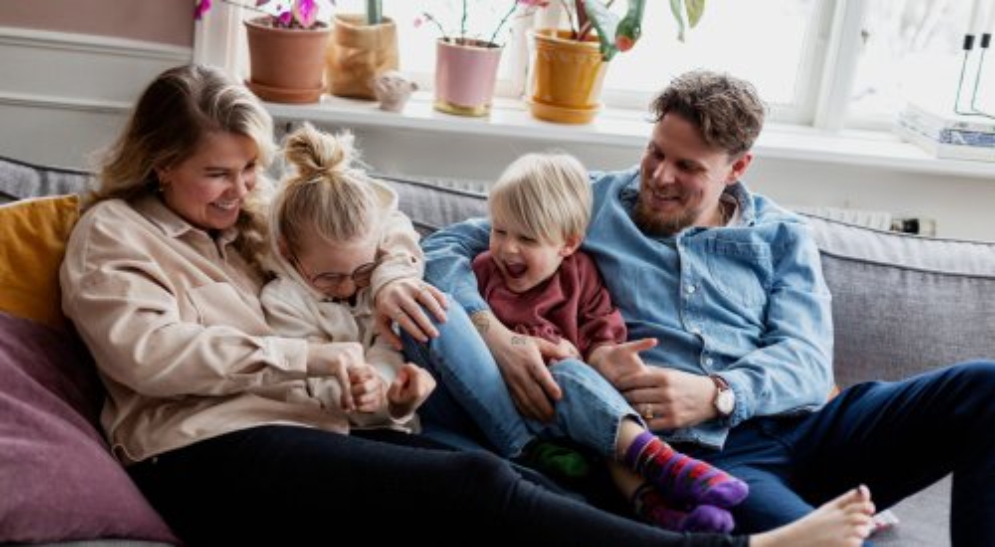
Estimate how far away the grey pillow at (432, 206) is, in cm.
262.9
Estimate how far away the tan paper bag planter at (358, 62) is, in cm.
307.2
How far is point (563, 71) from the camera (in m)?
3.090
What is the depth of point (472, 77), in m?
3.041
